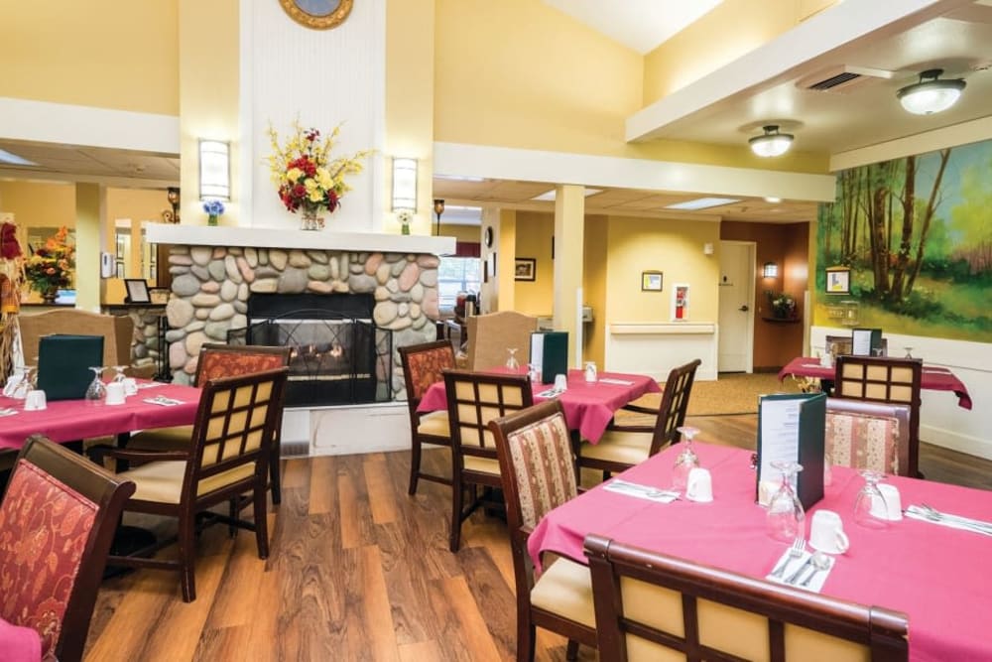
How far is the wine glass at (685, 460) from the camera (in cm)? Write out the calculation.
Endpoints: (691, 426), (683, 494)
Actual span ≈ 21.3 cm
Span in the image = √((691 - 683)² + (494 - 426)²) = 68 px
Focal length ≈ 590 px
Distance = focal length × actual span / span in the image = 590 × 21.3 / 68 = 184.8 cm
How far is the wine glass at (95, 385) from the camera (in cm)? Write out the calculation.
Endpoints: (99, 366), (94, 401)
Actual span ≈ 16.8 cm
Span in the image = √((99 - 94)² + (401 - 366)²) = 35 px
Distance = focal length × actual span / span in the image = 590 × 16.8 / 35 = 283.2 cm
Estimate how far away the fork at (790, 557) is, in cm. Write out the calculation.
Endpoints: (804, 538), (771, 579)
Actual span ≈ 11.9 cm
Span in the image = √((804 - 771)² + (579 - 538)²) = 53 px
Distance = focal length × actual span / span in the image = 590 × 11.9 / 53 = 132.5 cm
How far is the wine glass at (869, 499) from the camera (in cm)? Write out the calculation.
Endpoints: (870, 470), (870, 526)
Actual span ≈ 14.8 cm
Span in the image = 526 - 470 = 56 px
Distance = focal length × actual span / span in the image = 590 × 14.8 / 56 = 155.9 cm
